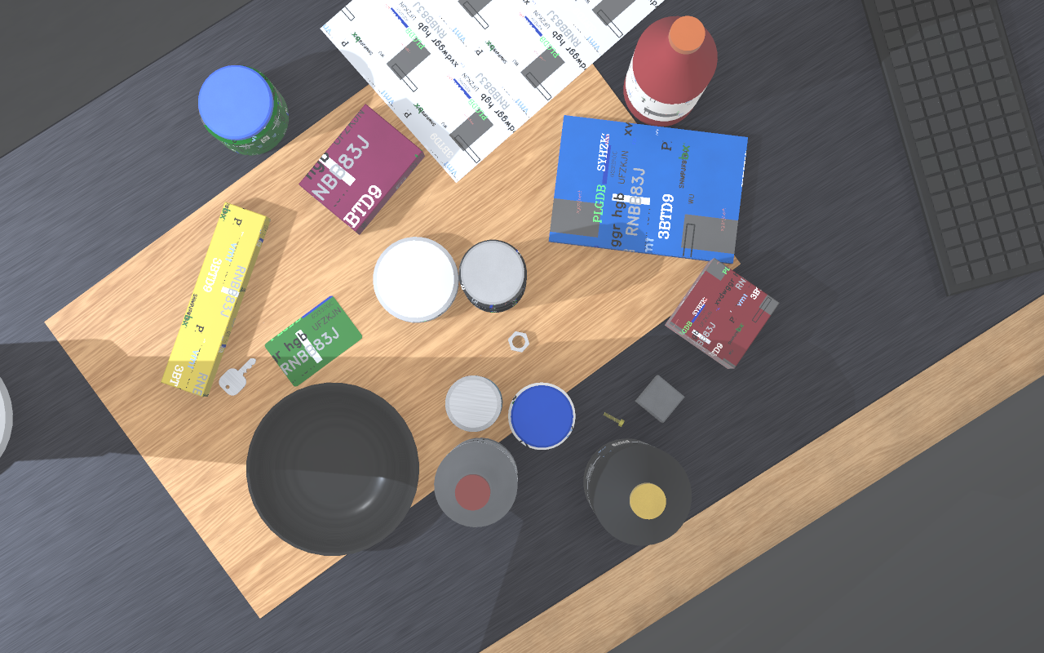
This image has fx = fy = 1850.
Measured from the camera, the box at (362,169) sits behind the bottle at (476,482) by 0.3 meters.
The camera sees point (661,224) at a depth of 1.9 meters.
In this image, the depth of point (880,393) is roughly 1.9 meters.
